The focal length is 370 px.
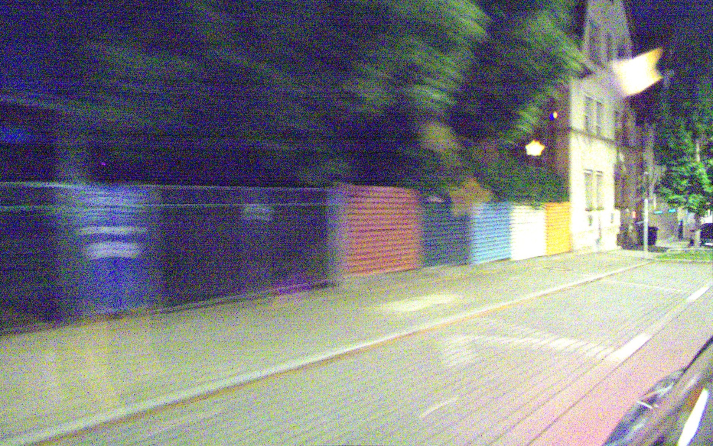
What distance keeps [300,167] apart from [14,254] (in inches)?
210

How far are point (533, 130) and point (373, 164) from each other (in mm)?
8532

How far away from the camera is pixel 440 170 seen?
8.78m

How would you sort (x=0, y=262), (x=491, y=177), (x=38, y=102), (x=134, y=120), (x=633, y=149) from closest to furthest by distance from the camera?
(x=134, y=120), (x=0, y=262), (x=38, y=102), (x=491, y=177), (x=633, y=149)

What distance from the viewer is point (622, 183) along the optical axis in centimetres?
1815

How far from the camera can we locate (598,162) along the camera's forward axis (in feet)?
51.2

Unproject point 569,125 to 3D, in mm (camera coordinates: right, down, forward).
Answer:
(8220, -3386, 13936)

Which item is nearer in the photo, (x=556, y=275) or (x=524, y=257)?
(x=556, y=275)

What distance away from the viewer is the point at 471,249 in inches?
391

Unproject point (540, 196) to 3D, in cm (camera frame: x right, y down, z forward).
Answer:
(623, -71, 1219)

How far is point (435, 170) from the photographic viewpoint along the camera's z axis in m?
8.93

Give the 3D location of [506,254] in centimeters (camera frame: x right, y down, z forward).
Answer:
(464, 102, 1107)

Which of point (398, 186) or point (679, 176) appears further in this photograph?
point (679, 176)

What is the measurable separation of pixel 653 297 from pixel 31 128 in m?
14.6

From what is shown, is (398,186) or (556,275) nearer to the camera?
(398,186)

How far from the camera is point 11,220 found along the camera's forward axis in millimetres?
4183

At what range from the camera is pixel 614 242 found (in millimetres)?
16967

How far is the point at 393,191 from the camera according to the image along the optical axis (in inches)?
315

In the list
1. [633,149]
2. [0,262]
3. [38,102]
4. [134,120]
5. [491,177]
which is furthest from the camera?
[633,149]

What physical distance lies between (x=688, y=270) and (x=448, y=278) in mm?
8106

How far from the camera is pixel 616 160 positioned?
17.2 meters

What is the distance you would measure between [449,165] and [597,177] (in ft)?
33.7

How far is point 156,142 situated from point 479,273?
7769 millimetres
